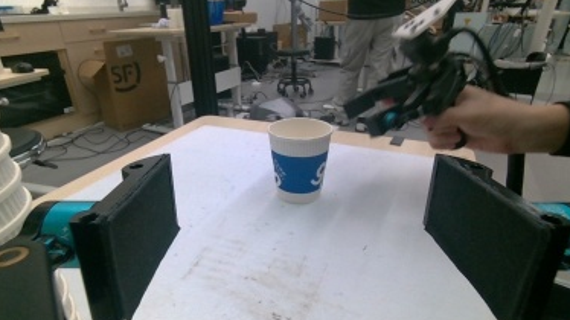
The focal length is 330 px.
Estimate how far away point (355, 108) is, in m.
0.434
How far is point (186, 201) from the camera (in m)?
0.434
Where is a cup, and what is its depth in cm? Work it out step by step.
Position in the image: (308, 160)
Edge pixels: (287, 200), (303, 117)
Size in the image = sqrt((303 - 287)^2 + (200 - 117)^2) = 85 px
Physical size: about 10.9 cm
Depth = focal length * physical size / size in the image = 330 * 10.9 / 85 = 42.3 cm
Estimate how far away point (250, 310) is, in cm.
27.7
